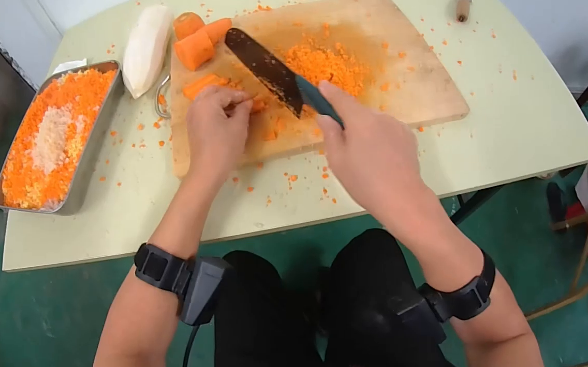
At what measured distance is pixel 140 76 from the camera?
399 mm

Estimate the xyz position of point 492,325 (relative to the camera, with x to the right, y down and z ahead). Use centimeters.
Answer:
(18.9, 12.9, 23.3)

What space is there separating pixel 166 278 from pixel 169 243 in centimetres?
3.4

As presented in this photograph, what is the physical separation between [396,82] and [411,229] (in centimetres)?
22.8

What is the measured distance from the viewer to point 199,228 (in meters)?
0.302

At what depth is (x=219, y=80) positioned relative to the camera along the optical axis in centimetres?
39.4

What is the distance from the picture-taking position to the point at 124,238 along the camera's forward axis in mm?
337

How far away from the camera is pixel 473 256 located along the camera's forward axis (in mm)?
241

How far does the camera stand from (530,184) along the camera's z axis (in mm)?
1097

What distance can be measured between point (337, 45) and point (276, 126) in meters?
0.161

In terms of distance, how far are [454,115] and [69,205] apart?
50.1 centimetres

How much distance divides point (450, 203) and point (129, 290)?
1.133 meters

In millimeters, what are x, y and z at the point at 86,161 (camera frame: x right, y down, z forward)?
(-269, -33, 350)

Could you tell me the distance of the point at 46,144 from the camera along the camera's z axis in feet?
1.090

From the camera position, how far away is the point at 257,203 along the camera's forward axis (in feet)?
1.135

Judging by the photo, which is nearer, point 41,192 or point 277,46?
point 41,192

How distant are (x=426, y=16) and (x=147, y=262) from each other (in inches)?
22.21

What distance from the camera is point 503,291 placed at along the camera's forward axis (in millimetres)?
241

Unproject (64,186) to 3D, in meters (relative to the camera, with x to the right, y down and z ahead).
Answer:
(-0.287, 0.000, 0.325)
